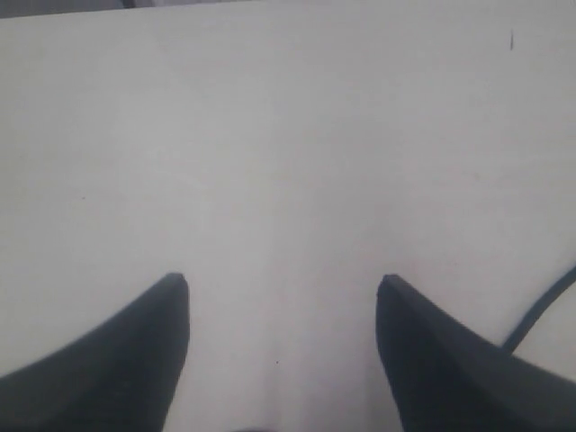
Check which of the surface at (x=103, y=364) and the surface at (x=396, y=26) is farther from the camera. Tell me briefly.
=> Farther: the surface at (x=396, y=26)
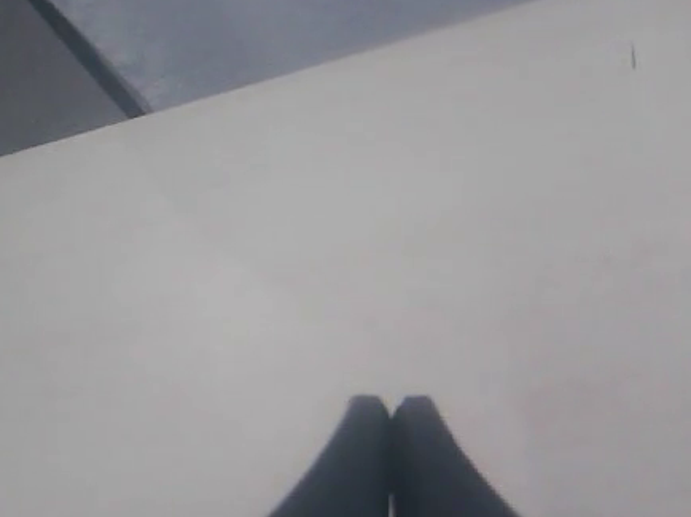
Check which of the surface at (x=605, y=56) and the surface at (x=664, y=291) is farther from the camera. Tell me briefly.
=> Farther: the surface at (x=605, y=56)
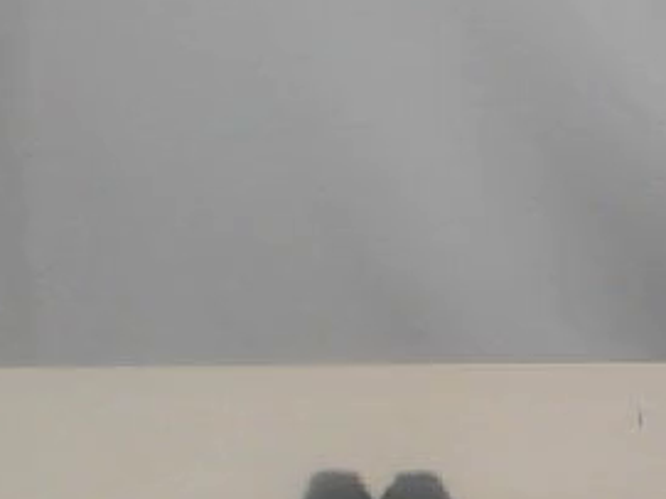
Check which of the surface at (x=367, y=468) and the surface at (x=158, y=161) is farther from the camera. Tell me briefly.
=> Farther: the surface at (x=158, y=161)
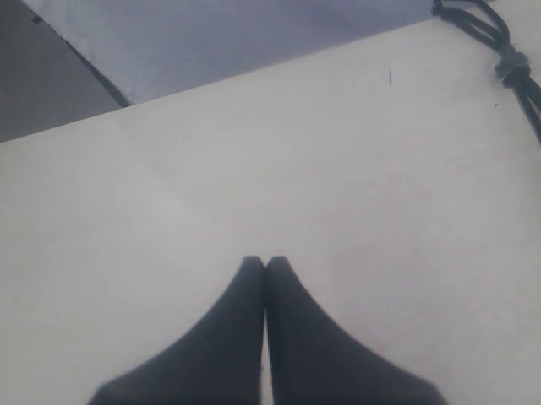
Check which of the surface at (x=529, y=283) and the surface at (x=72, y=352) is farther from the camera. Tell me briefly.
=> Farther: the surface at (x=72, y=352)
